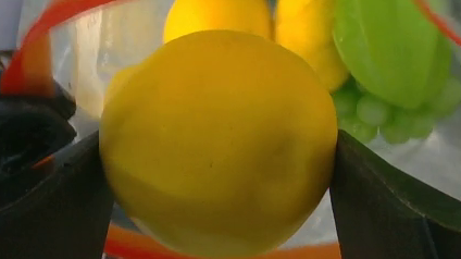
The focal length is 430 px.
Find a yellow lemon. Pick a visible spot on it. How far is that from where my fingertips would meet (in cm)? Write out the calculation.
Where the fingertips would meet: at (222, 137), depth ~ 14.9 cm
Yellow lemon: at (219, 133), depth ~ 11.2 cm
Ahead = object depth - fingertip depth = 11.2 - 14.9 = -3.7 cm
Right of the fingertips ~ 0.0 cm
Down from the fingertips ~ -0.6 cm
Total distance = sqrt(ahead**2 + right**2 + down**2) = sqrt((-3.7)**2 + 0.0**2 + (-0.6)**2) = 3.7 cm
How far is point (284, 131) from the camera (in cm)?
11.7
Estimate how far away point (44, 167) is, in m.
0.103
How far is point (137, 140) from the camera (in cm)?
11.3
